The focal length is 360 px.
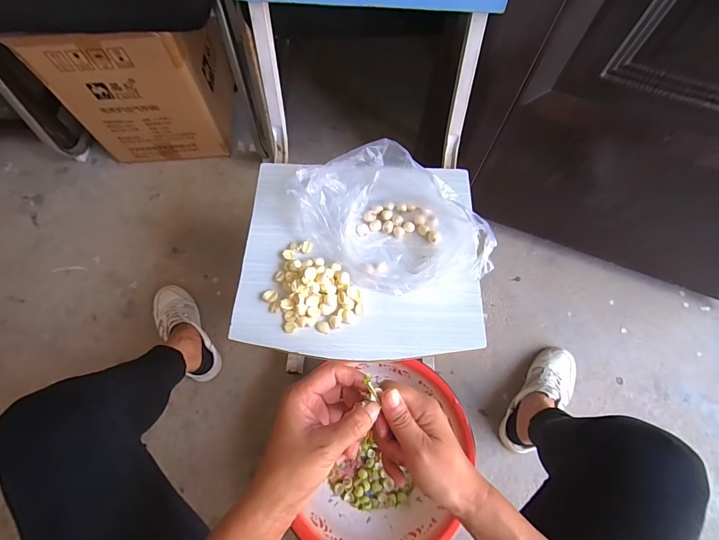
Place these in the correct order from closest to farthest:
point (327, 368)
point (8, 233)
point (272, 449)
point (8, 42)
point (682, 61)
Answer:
point (272, 449), point (327, 368), point (682, 61), point (8, 42), point (8, 233)

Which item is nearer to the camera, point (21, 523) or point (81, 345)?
point (21, 523)

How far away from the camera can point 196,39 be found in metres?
0.84

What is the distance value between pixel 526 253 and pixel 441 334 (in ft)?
1.76

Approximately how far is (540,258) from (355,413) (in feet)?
2.50

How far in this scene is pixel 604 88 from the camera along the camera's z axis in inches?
20.37

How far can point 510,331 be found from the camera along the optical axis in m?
0.81

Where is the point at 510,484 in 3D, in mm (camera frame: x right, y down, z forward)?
(297, 421, 699)

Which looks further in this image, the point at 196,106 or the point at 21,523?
the point at 196,106

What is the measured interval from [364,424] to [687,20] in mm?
586

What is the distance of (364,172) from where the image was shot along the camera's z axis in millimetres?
489

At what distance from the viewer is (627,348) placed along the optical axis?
786mm

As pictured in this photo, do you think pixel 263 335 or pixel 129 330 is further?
pixel 129 330

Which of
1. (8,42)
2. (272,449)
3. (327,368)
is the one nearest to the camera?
(272,449)

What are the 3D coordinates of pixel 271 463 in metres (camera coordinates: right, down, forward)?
(-0.066, 0.145, 0.268)

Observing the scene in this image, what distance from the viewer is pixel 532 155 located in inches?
26.82

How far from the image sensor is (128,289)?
0.85 metres

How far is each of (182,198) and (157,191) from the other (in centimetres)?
8.1

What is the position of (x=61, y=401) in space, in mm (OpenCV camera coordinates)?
(-316, 139, 378)

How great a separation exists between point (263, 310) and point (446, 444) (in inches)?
11.15

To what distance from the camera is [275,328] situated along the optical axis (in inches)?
18.15

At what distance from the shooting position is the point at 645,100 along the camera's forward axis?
510 mm

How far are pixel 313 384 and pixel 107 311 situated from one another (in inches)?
30.63
